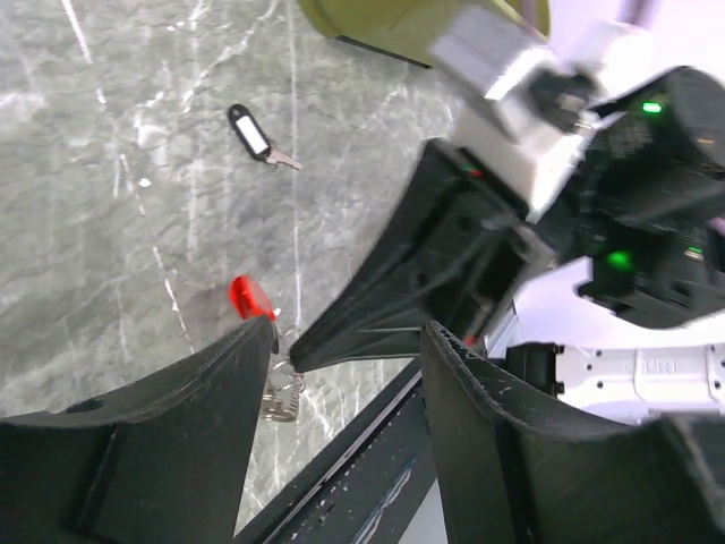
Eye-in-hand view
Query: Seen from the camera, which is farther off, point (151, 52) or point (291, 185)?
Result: Point (291, 185).
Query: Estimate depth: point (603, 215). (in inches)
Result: Approx. 9.4 inches.
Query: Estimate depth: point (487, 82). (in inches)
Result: Approx. 6.0 inches.
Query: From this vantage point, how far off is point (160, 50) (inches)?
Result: Approx. 12.2 inches.
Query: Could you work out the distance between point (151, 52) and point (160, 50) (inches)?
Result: Approx. 0.3 inches.
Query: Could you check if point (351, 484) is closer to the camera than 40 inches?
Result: Yes.
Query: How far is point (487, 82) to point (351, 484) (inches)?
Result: Approx. 15.1 inches.
